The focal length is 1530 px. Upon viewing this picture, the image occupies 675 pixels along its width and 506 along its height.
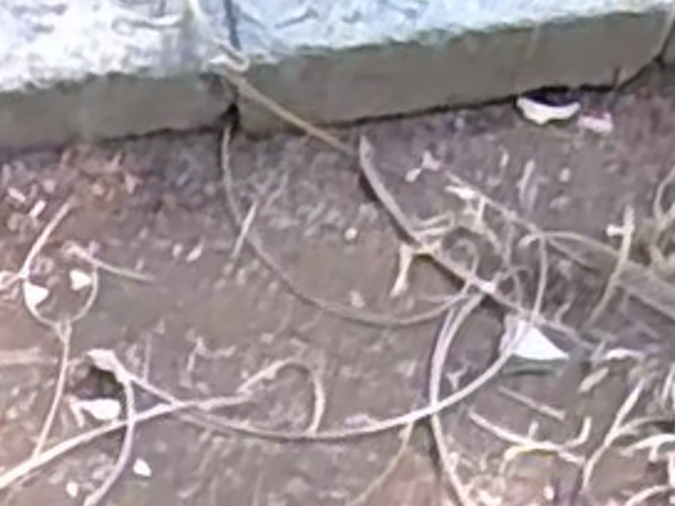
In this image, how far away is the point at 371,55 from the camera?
0.719 m

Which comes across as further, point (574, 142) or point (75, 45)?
point (574, 142)

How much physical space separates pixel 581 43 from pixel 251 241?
7.23 inches

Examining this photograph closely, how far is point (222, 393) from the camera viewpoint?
0.709 m

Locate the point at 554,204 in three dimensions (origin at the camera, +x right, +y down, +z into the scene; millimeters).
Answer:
(107, -24, 769)

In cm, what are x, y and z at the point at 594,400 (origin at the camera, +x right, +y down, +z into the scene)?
(11.9, 6.9, 72.1)

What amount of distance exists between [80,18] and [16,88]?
4.6 centimetres

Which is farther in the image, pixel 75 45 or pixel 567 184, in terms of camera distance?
pixel 567 184

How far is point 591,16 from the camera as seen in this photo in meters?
0.729

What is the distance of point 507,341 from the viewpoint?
2.362 ft

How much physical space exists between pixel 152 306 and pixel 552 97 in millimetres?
226

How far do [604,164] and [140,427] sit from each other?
10.49 inches

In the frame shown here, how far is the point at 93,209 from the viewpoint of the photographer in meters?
0.736

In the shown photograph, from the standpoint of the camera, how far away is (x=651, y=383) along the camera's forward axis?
724 millimetres

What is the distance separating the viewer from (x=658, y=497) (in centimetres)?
69.6

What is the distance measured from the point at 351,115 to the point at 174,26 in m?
0.103

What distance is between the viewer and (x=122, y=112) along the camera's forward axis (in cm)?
72.3

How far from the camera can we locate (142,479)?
0.688 metres

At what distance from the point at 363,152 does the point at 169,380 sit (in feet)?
0.501

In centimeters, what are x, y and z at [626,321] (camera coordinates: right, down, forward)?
(13.7, 3.3, 73.9)
